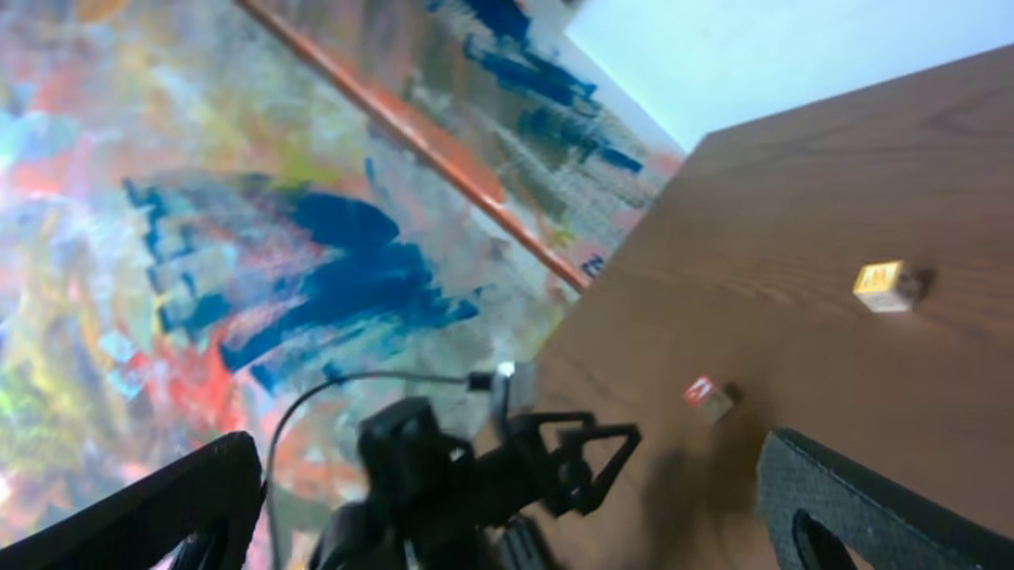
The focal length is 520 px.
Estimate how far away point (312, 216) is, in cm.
114.7
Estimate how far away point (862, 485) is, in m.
0.070
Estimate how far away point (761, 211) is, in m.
0.698
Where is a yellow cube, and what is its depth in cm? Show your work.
Location: (884, 290)
Endpoints: (887, 262), (887, 311)
Apparent span = 311 - 262 = 49 px
Actual span ≈ 4.2 cm
Depth = focal length * actual span / apparent span = 520 * 4.2 / 49 = 44.6 cm
